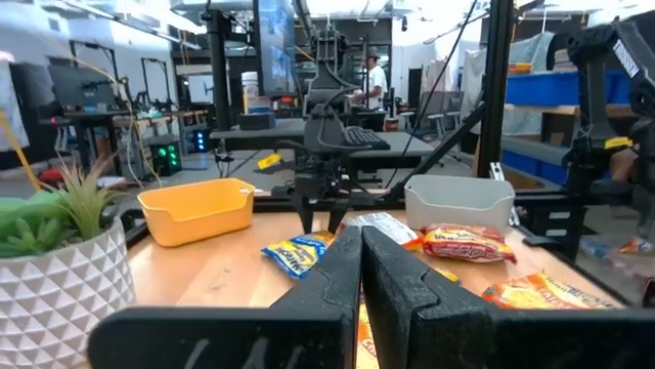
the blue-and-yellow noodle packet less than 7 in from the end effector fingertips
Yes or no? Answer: No
